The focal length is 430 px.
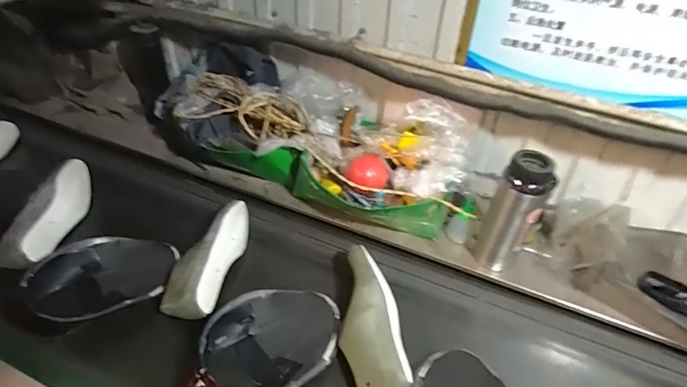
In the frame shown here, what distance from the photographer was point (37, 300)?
0.722 metres

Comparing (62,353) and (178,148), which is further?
(178,148)

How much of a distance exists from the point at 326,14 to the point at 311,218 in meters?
0.437

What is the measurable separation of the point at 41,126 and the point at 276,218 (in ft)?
2.600

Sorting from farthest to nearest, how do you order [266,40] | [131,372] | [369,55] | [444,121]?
[266,40] → [369,55] → [444,121] → [131,372]

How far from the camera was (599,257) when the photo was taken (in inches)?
29.37

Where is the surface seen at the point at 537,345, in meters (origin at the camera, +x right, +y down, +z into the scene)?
(0.319, 0.249, 0.713)

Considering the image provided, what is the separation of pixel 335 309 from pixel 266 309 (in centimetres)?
11.2

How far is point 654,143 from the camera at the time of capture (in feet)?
2.364

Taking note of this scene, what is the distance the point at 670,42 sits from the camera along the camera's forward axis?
65.3cm

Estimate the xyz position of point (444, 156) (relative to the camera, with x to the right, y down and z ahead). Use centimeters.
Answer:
(18.7, -6.8, 80.6)

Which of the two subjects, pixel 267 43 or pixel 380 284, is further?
pixel 267 43

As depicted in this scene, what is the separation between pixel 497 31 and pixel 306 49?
44.0 centimetres

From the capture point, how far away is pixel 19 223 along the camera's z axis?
32.36 inches

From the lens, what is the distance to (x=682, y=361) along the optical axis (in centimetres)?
70.4

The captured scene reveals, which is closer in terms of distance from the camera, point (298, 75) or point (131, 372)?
point (131, 372)

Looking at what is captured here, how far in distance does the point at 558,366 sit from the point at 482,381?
0.144 meters

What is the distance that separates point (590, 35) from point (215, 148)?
0.745 meters

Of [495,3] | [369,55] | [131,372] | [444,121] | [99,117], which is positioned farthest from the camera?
[99,117]

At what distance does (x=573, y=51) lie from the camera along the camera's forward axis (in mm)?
720

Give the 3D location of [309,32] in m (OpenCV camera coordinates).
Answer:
(-0.075, -0.361, 0.978)

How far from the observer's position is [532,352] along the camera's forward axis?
705 millimetres

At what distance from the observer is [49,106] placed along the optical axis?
1.397m
